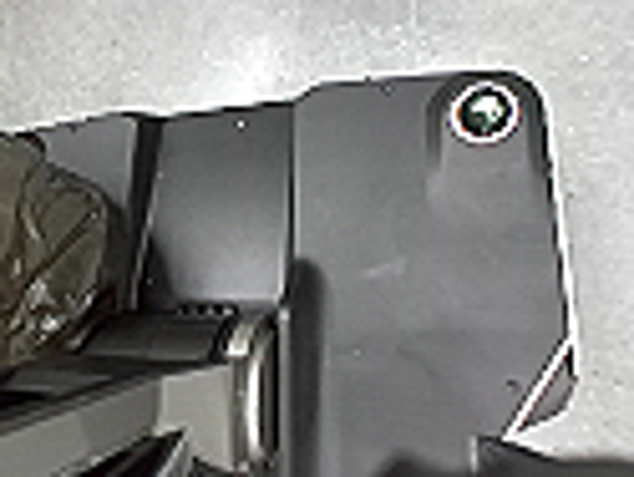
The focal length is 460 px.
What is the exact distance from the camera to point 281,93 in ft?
2.495

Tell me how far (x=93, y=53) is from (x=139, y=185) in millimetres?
512

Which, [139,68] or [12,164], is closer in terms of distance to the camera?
[12,164]

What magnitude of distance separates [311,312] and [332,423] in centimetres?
9.1

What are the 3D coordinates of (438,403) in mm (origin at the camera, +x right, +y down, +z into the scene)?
(96, 132, 376)

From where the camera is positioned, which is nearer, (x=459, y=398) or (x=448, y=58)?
(x=459, y=398)

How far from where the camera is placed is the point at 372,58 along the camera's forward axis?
0.729m

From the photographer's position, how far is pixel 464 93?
0.413 metres

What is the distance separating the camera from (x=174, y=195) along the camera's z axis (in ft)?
1.641

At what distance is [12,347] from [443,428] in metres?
0.330

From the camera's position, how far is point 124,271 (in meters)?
0.471

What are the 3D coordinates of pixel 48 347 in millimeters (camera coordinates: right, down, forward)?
(-208, 85, 337)

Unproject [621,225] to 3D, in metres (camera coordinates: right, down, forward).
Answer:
(0.386, -0.016, 0.626)

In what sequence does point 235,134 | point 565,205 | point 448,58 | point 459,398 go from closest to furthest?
point 459,398
point 235,134
point 565,205
point 448,58

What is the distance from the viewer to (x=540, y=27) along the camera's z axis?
26.82 inches

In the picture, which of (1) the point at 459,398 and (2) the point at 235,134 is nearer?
(1) the point at 459,398

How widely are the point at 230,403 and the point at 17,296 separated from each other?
0.167 metres

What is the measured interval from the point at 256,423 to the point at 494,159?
0.291 metres

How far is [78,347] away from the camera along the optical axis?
37.4 cm

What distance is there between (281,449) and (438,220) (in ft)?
0.758

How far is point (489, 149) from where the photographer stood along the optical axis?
1.338 feet

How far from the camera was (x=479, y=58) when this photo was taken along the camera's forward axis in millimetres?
693

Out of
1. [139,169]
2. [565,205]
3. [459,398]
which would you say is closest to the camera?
[459,398]
